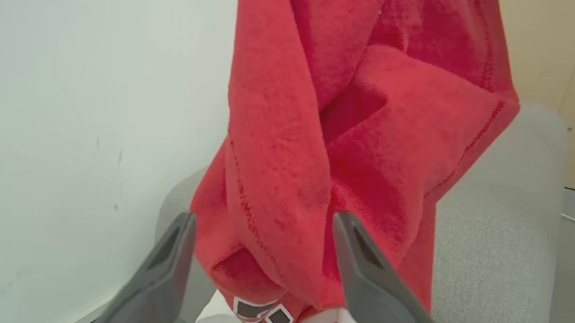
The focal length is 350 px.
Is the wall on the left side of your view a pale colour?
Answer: Yes, the wall on the left is pale.
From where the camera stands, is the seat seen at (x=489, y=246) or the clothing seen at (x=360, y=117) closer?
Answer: The clothing.
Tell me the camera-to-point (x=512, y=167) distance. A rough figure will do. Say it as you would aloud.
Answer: Sixty-three centimetres.
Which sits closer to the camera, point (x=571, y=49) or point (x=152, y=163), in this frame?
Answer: Point (x=152, y=163).
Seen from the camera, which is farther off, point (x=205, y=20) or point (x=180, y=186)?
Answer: Point (x=205, y=20).
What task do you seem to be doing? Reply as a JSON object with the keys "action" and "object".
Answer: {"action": "handling", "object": "red cloth item"}
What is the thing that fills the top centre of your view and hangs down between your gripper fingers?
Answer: It is a piece of red, soft-looking fabric with stitched seams.
